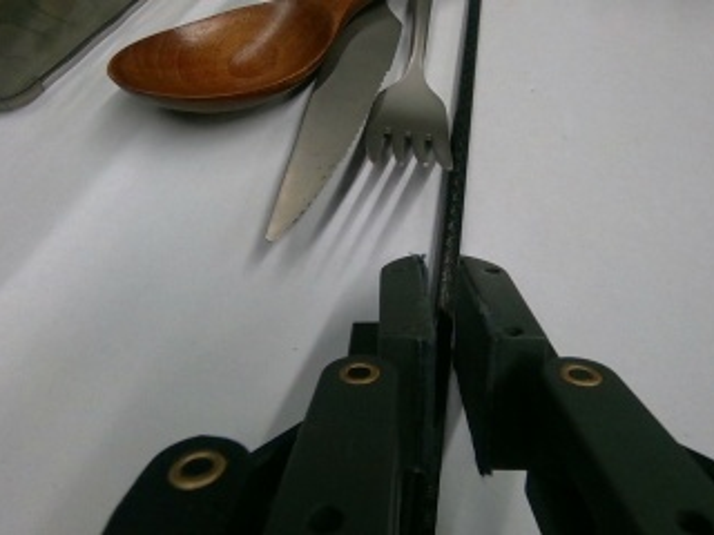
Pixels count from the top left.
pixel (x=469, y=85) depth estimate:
6 inches.
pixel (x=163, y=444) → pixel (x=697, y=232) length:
6 inches.
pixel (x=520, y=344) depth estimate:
3 inches.
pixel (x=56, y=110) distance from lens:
6 inches.
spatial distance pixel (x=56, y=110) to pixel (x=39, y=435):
4 inches.
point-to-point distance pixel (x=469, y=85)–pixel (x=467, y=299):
4 inches.
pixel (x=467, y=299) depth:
3 inches.
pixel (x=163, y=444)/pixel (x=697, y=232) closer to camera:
Pixel (x=163, y=444).
